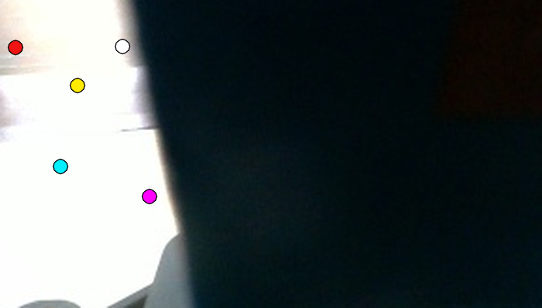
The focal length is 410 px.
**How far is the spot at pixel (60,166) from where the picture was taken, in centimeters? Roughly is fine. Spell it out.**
Thirty-eight centimetres

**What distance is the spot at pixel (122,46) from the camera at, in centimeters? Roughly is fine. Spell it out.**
One hundred forty-two centimetres

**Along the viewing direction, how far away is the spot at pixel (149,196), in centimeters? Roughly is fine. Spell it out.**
Thirty-five centimetres

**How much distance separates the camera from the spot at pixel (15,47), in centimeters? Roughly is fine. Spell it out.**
One hundred twenty-seven centimetres

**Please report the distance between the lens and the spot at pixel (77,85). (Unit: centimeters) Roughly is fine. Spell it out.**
One hundred sixty-one centimetres

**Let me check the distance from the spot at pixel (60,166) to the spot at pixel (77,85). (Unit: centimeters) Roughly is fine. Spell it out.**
One hundred thirty-eight centimetres

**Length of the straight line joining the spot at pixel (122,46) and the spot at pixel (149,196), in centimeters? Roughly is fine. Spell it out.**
One hundred twenty-one centimetres

